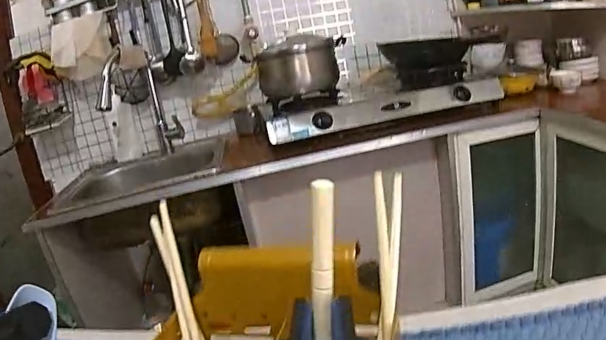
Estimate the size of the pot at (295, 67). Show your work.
True size ≈ 23.2 cm
Edge pixels: (258, 72), (336, 58)
Apparent size = √((336 − 258)² + (72 − 58)²) = 79 px
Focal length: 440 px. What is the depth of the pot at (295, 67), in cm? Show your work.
Distance from the camera = focal length × true size ÷ apparent size = 440 × 23.2 ÷ 79 = 129.2 cm
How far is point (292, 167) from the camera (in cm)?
112.5
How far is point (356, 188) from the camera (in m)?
1.196
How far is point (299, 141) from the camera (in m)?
1.185
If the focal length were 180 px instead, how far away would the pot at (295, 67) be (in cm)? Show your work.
Distance from the camera = focal length × true size ÷ apparent size = 180 × 23.2 ÷ 79 = 52.9 cm
